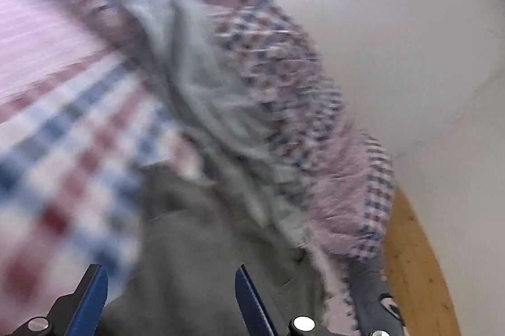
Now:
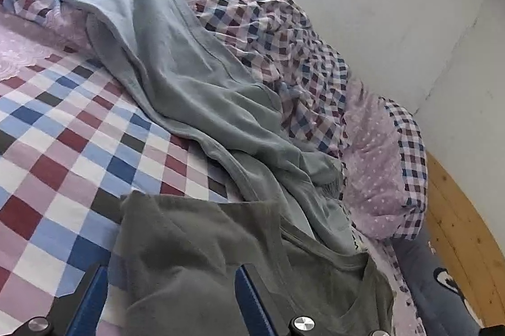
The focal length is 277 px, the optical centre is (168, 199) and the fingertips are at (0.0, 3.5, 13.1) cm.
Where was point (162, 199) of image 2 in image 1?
[162, 189]
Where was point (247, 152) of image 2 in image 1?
[229, 154]
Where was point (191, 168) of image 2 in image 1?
[187, 157]
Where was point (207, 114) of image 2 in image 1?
[206, 121]
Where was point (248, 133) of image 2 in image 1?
[235, 140]
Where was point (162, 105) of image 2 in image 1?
[177, 107]
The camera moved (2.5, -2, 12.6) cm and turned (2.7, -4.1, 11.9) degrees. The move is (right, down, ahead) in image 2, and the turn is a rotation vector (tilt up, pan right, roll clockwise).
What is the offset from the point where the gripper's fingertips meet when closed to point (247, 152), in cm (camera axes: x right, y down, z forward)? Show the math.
Same point in image 1: (229, 154)
Lens distortion: small
With the camera's turn undone = (229, 154) rotated by (-2.7, 4.1, -11.9) degrees = (240, 153)
Shift in x = 240 - 247 = -7 px, too small to triangulate
Depth: about 32.7 cm
Right of the camera: about 9.7 cm
Down from the camera: about -5.9 cm
From the fingertips = (right, down, depth) - fingertips = (9.7, -5.9, 32.7) - (0.0, 3.5, 13.1) = (9.7, -9.4, 19.6) cm
Between the fingers? no
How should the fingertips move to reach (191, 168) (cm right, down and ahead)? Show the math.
Same point in image 1: (187, 157)
Lens distortion: small
With the camera's turn undone = (187, 157) rotated by (-2.7, 4.1, -11.9) degrees = (199, 165)
Shift in x = 199 - 191 = 8 px, too small to triangulate
Depth: about 29.1 cm
Right of the camera = (x - centre x) * depth / focal length = (191 - 168) * 29.1 / 277 = 2.4 cm
Down from the camera = (y - centre y) * depth / focal length = (168 - 199) * 29.1 / 277 = -3.3 cm
From the fingertips = (right, down, depth) - fingertips = (2.4, -3.3, 29.1) - (0.0, 3.5, 13.1) = (2.4, -6.8, 16.0) cm
Between the fingers? no
